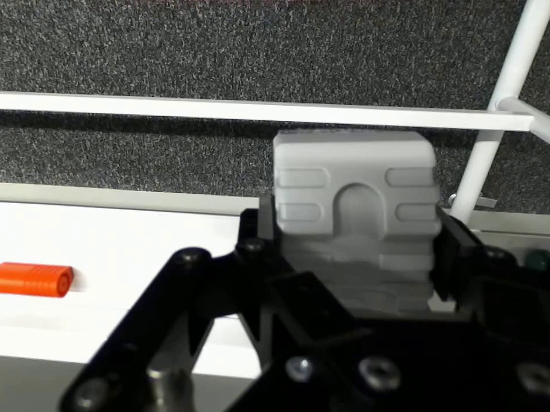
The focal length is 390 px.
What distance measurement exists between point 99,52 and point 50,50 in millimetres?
108

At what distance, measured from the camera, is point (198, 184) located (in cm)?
94.2

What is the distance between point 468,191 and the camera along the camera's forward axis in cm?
82.2

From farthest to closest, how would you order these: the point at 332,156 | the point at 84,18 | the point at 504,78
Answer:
the point at 84,18 > the point at 504,78 > the point at 332,156

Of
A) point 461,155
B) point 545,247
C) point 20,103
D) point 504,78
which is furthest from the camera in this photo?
point 461,155

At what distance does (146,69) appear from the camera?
806 millimetres

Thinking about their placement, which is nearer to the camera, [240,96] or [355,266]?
[355,266]

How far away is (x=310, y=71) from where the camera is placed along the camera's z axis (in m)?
0.802

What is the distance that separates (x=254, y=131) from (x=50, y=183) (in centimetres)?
53.7

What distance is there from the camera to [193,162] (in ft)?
2.993

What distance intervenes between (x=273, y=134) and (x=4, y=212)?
2.296 ft

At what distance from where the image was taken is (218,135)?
0.878 meters

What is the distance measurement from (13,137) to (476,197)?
40.96 inches

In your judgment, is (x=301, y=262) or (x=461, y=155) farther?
(x=461, y=155)

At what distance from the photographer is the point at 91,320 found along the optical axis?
223 millimetres

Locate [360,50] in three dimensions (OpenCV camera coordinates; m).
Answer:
(0.166, -0.305, 0.781)

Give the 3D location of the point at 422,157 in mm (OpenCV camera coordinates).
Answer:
(55, -18, 152)

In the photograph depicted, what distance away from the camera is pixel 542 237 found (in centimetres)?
20.2

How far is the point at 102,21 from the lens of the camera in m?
0.761

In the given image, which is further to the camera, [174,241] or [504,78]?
[504,78]

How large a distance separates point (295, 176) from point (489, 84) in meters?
0.810

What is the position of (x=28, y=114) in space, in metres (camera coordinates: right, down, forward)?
(-0.566, -0.211, 0.862)

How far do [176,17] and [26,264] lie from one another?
2.218 ft
